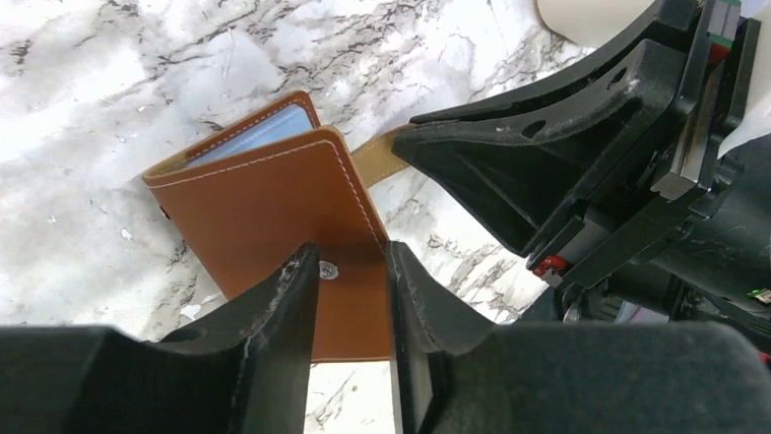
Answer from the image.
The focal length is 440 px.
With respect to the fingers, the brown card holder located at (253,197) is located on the left.
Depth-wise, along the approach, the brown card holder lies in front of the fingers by 1.0 centimetres.
